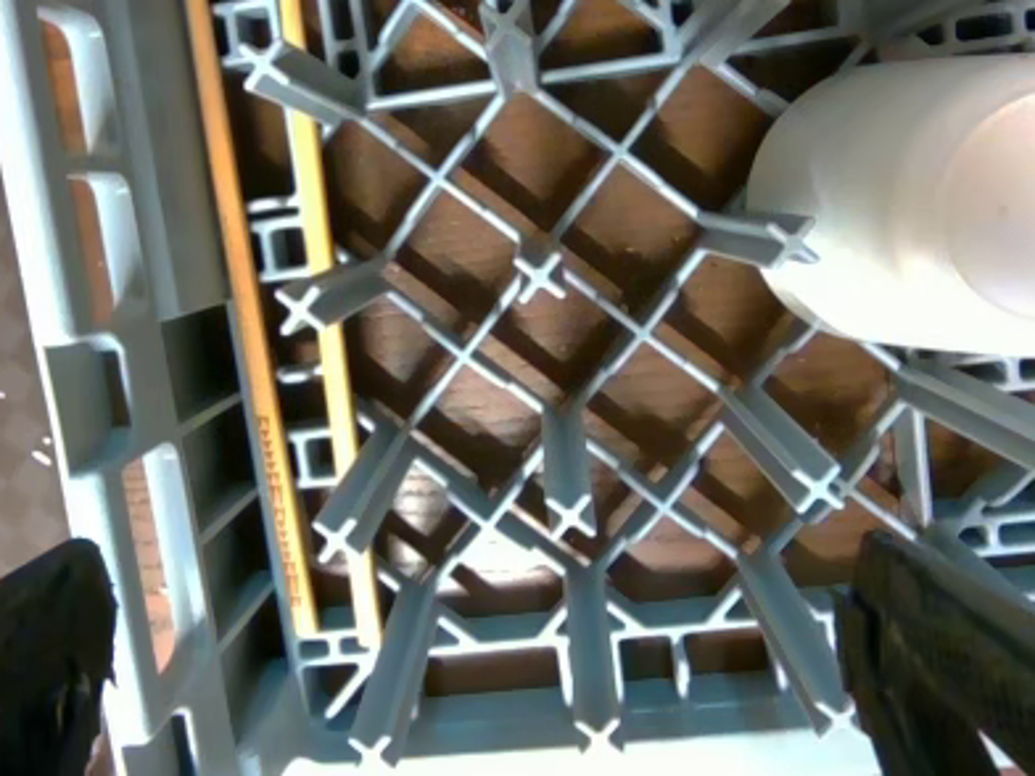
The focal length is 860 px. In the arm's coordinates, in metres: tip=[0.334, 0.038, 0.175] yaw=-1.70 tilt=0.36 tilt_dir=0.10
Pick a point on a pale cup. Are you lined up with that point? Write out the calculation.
Pale cup: at (986, 196)
Where the gripper would land: (512, 369)
Error right in the picture ≈ 0.090 m
Error up in the picture ≈ 0.049 m
Picture right, in the arm's axes = (cos(yaw), sin(yaw)) = (cos(-1.70), sin(-1.70)) = (-0.129, -0.992)
Picture up, in the arm's axes = (-sin(yaw), cos(yaw)) = (0.992, -0.129)
Move = error right × picture right + error up × picture up = 0.090 × (-0.129, -0.992) + 0.049 × (0.992, -0.129) = (0.037, -0.096) m
Target = tip + move = (0.334, 0.038) + (0.037, -0.096) = (0.371, -0.058) m
Distance to move = √(0.037² + (-0.096)²) = 0.103 m
Lined up (within 0.02 m)? 0.103 ≥ 0.02, so no
